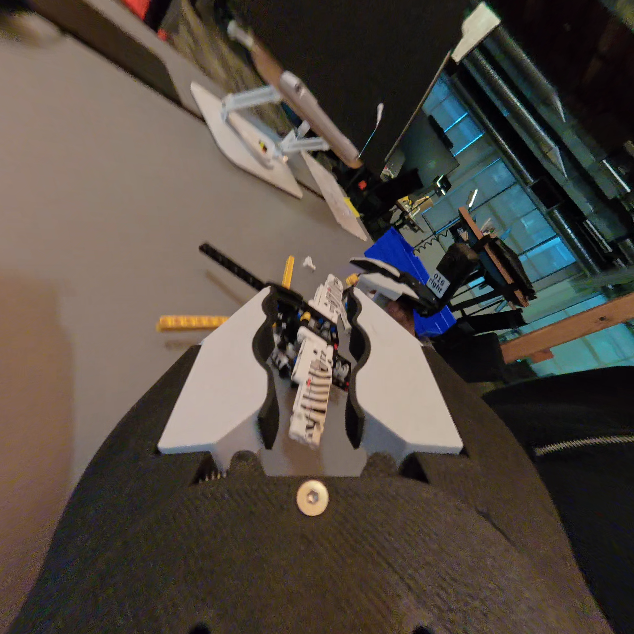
- Less than 40 cm from the camera: is that where the model at (314, 360) is? Return JSON.
- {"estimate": true}
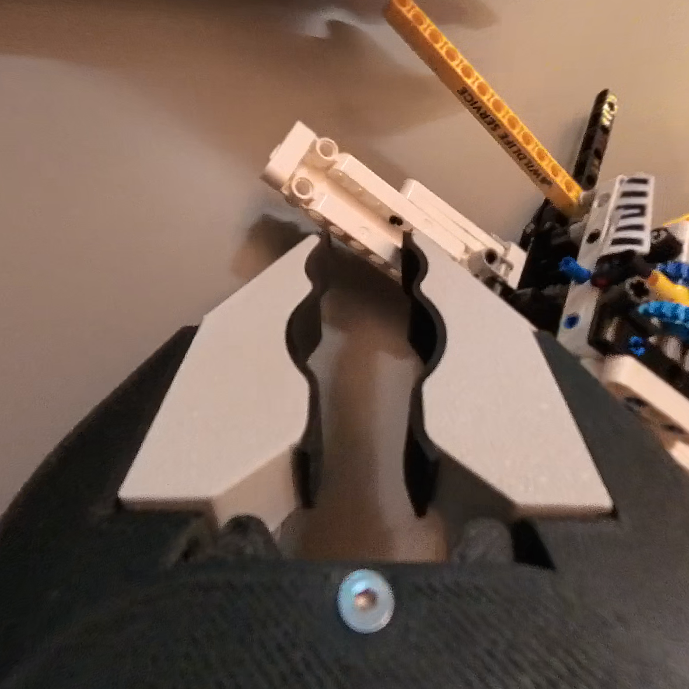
- Less than 23 cm from the camera: is that where the surface at (290, 141) is? Return JSON.
- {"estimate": true}
